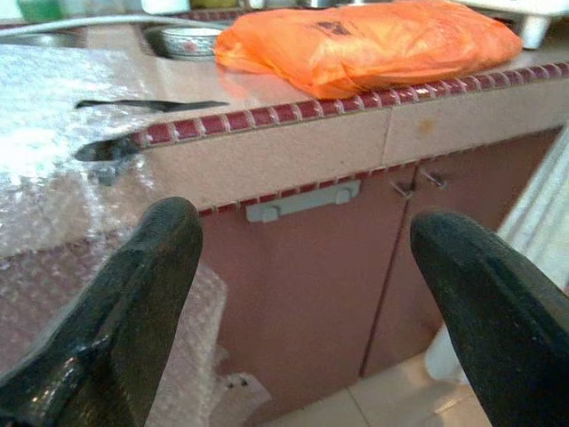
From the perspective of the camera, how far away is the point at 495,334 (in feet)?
0.222

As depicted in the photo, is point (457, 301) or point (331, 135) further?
point (331, 135)

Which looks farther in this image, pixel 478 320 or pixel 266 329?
pixel 266 329

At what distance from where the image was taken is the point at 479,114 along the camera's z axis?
0.362m

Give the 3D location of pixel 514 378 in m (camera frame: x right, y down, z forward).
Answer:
(0.041, 0.030, 0.064)

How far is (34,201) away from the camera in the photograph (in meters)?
0.225

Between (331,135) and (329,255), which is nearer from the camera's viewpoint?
(331,135)

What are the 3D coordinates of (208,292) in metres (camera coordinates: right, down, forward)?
(-0.075, 0.077, 0.349)

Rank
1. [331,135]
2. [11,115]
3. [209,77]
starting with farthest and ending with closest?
1. [209,77]
2. [331,135]
3. [11,115]

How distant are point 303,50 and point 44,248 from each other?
0.789 ft

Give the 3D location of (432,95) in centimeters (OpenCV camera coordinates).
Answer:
(13.5, -10.8, 32.6)

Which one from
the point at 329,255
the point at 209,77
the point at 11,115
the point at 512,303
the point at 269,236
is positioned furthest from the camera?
the point at 329,255

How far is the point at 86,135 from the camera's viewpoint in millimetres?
227

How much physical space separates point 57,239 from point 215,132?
132mm

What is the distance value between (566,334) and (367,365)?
814 mm

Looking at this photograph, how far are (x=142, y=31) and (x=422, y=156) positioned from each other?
1.524 feet

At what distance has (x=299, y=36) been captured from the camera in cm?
29.5

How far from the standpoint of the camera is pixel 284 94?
1.001 ft

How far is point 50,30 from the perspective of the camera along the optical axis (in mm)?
557

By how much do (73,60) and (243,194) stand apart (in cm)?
18.6

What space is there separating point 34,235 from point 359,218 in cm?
34.8

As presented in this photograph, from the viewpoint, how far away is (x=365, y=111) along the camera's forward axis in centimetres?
30.6

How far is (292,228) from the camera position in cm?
42.6
